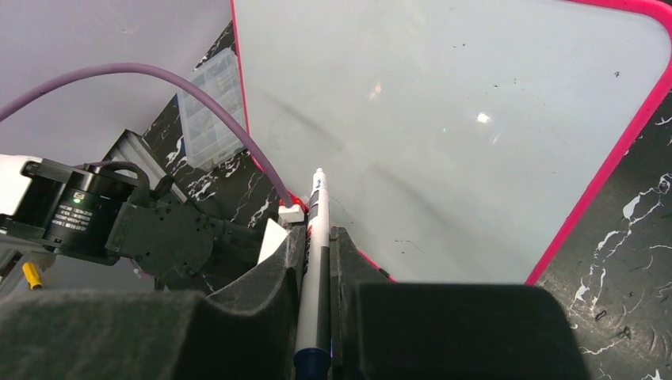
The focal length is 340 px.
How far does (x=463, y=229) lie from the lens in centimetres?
28.1

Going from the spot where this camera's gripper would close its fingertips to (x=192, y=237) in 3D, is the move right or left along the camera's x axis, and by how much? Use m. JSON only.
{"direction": "left", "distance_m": 0.112}

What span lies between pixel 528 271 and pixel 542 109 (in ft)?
0.402

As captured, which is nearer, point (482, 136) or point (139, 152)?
point (482, 136)

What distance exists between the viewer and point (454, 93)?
0.760 ft

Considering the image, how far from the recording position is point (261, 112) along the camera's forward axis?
1.486 feet

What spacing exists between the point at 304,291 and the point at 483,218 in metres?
0.196

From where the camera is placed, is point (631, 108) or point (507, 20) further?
point (507, 20)

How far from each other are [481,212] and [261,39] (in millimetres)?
290

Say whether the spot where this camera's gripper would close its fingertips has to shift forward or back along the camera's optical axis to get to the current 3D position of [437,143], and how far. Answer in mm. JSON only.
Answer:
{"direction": "forward", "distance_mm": 113}

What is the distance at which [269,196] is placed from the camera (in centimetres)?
54.0

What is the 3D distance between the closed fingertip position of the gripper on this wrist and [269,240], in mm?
155

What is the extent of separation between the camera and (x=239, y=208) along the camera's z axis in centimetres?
55.8

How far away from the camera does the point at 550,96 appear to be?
0.190 m

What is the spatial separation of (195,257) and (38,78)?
22.61 inches

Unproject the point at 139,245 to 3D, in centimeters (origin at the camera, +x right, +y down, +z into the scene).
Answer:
(-15.5, 4.0, 26.8)

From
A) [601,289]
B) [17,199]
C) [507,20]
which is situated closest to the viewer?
[507,20]

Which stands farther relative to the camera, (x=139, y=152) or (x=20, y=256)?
(x=20, y=256)

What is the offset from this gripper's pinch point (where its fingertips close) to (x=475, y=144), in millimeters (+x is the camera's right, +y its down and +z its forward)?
(104, -52, 88)

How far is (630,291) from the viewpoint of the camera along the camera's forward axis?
0.328m

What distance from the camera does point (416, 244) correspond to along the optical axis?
1.097ft

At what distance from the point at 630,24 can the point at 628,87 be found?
28 millimetres

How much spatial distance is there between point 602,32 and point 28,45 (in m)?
0.772

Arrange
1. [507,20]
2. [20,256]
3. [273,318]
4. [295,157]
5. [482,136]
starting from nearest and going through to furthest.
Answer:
1. [273,318]
2. [507,20]
3. [482,136]
4. [295,157]
5. [20,256]

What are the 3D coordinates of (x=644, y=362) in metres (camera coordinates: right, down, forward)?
(0.279, 0.154, 0.309)

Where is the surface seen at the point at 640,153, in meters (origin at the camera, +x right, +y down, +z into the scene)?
(0.321, -0.043, 0.358)

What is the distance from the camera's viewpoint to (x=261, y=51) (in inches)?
15.20
